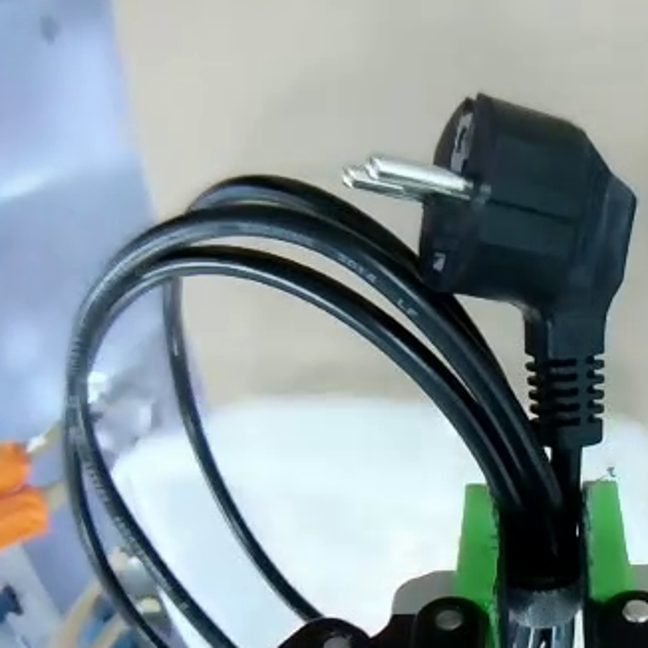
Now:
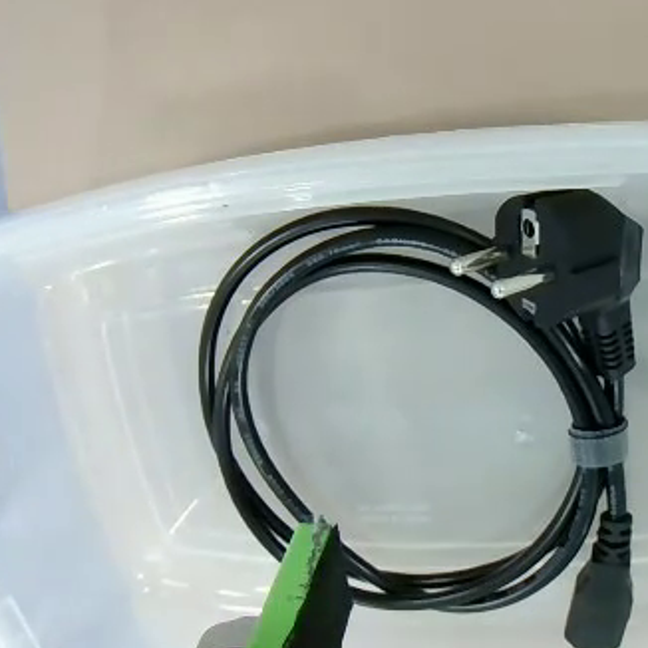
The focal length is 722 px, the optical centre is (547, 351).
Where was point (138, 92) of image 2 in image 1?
[277, 312]
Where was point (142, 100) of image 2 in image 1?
[281, 317]
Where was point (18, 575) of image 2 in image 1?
[215, 587]
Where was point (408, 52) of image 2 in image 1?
hidden
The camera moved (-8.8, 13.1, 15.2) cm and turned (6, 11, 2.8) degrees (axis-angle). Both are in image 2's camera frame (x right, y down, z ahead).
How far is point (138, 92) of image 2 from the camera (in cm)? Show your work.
In image 1: (277, 312)
Lens distortion: too large to triangulate
Depth by eye ≈ 24.1 cm
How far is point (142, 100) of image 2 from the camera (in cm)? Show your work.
In image 1: (281, 317)
Lens distortion: too large to triangulate
Depth by eye ≈ 24.2 cm
